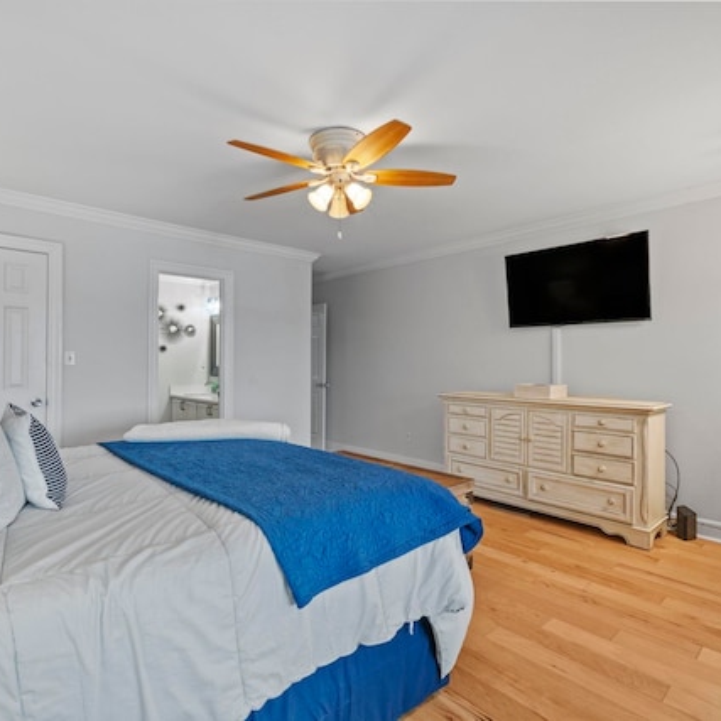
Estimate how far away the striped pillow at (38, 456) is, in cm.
156.5
